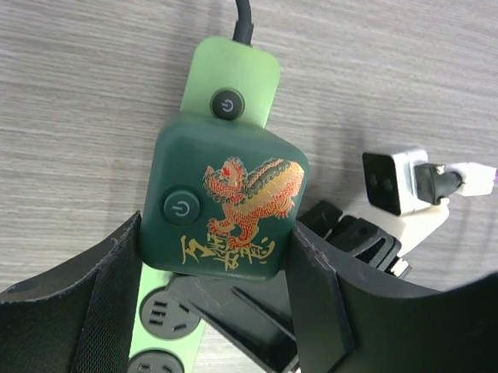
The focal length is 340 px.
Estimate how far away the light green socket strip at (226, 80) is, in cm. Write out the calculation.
Actual size ~ 4.4 cm
Edge pixels: (189, 71), (275, 92)
Size in the image = sqrt((275 - 189)**2 + (92 - 71)**2) = 89 px
Distance from the camera = focal length * actual size / size in the image = 340 * 4.4 / 89 = 16.8 cm
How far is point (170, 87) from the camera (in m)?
0.224
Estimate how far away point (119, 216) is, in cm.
23.0
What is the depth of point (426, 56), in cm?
26.7
